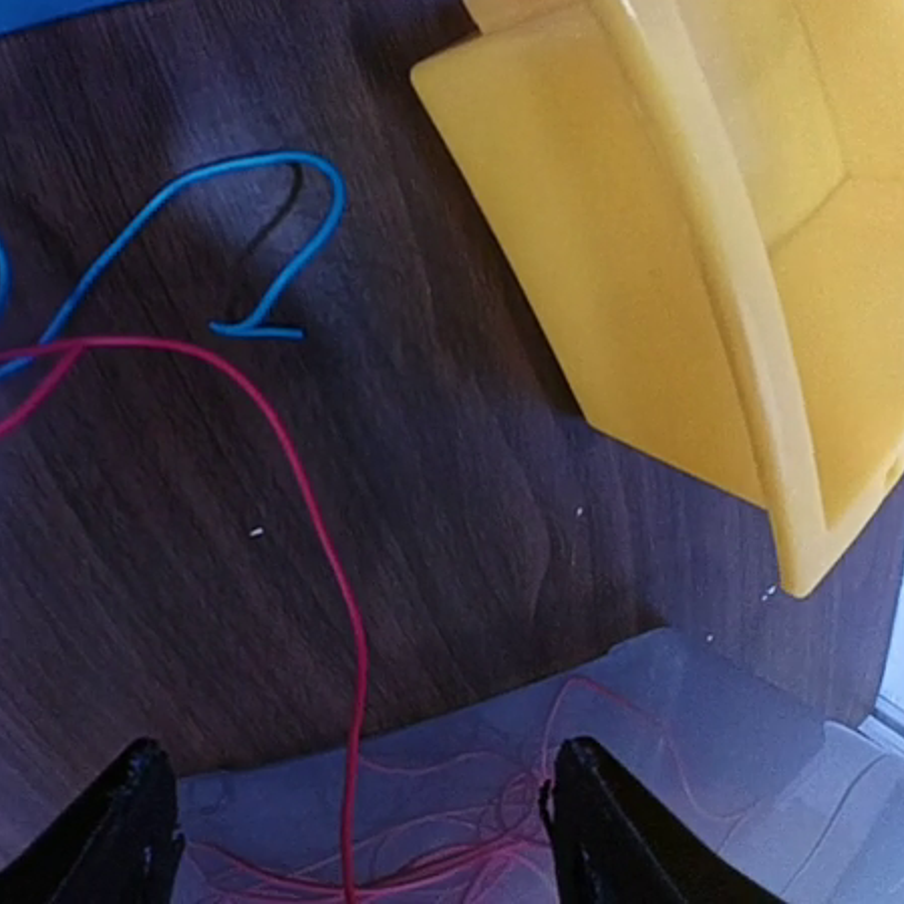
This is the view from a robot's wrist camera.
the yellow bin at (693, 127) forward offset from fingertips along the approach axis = 1.6 cm
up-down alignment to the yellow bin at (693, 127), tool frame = 9.1 cm up
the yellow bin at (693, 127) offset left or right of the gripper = 4.0 cm right
